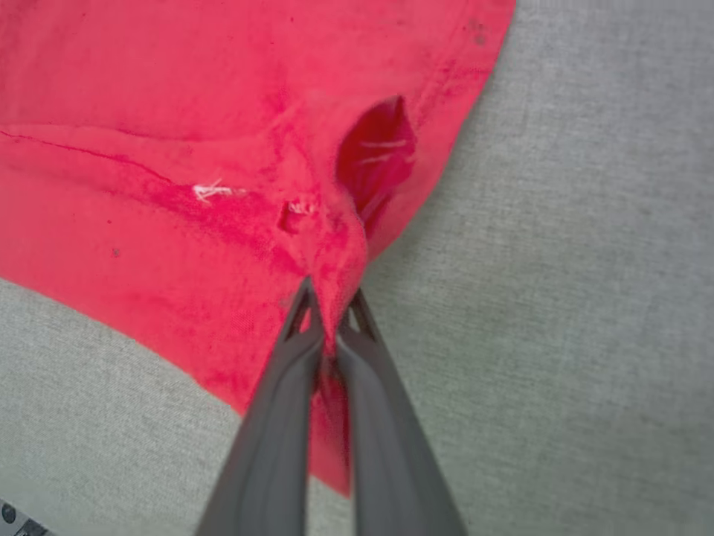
Tell me the distance from the camera to point (126, 344). (Unit: millimeters) No need to be exact.
=> around 156 mm
What's the z-distance of point (270, 107) from the camera, in millimeters? No need to be exact.
=> around 154 mm
Guess how far point (176, 19) is from the lens. (Unit: millimeters) No need to be exact.
=> around 167 mm
Camera-to-point (63, 43) range, in millimeters? No need to be exact.
=> around 176 mm
